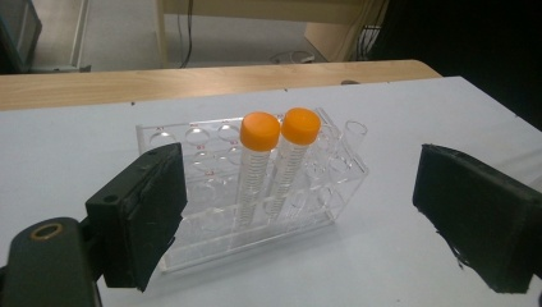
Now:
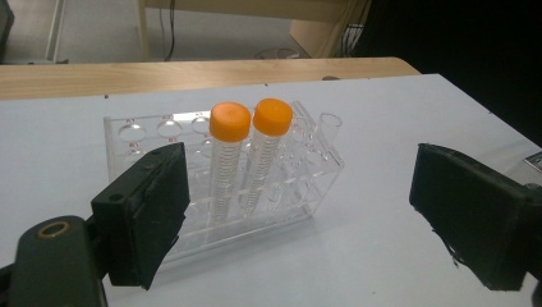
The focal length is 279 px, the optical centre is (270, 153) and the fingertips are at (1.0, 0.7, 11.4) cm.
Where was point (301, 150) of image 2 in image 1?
[325, 157]
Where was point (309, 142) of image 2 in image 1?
[334, 149]
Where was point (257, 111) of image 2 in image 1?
[286, 121]
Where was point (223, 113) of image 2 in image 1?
[253, 123]
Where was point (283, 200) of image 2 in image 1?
[306, 206]
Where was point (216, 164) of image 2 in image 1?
[245, 172]
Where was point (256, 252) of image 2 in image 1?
[279, 257]
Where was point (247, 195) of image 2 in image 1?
[272, 201]
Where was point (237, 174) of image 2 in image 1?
[264, 181]
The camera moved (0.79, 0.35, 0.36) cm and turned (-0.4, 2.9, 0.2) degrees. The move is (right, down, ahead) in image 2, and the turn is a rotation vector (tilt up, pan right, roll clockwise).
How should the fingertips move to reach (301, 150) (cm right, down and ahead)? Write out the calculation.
Same point in image 1: (325, 157)
Lens distortion: small
Without the rotation = (325, 157) rotated by (0.4, -2.9, -0.2) degrees = (310, 155)
Disparity in x = 310 − 301 = 9 px, too small to triangulate
Depth by eye ≈ 20.9 cm
Right of the camera = (x − centre x) × depth ÷ focal length = (301 − 270) × 20.9 ÷ 279 = 2.3 cm
Down from the camera = (y − centre y) × depth ÷ focal length = (150 − 153) × 20.9 ÷ 279 = -0.2 cm
From the fingertips = (right, down, depth) − fingertips = (2.3, -0.2, 20.9) − (1.0, 0.7, 11.4) = (1.3, -0.9, 9.5) cm
Between the fingers? no
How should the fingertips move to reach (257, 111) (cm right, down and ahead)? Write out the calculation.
Same point in image 1: (286, 121)
Lens distortion: small
Without the rotation = (286, 121) rotated by (0.4, -2.9, -0.2) degrees = (272, 119)
Disparity in x = 272 − 257 = 15 px
Pixels from centre = 272 − 270 = 2 px
Depth = (focal length × move right − pixels from centre × move ahead) ÷ disparity = (279 × 0.79 − 2 × 0.36) ÷ 15 = (220.41 − 0.72) ÷ 15 = 219.69 ÷ 15 = 14.6 cm
Right of the camera = (x − centre x) × depth ÷ focal length = (257 − 270) × 14.6 ÷ 279 = -0.7 cm
Down from the camera = (y − centre y) × depth ÷ focal length = (111 − 153) × 14.6 ÷ 279 = -2.2 cm
From the fingertips = (right, down, depth) − fingertips = (-0.7, -2.2, 14.6) − (1.0, 0.7, 11.4) = (-1.7, -2.9, 3.2) cm
Between the fingers? no
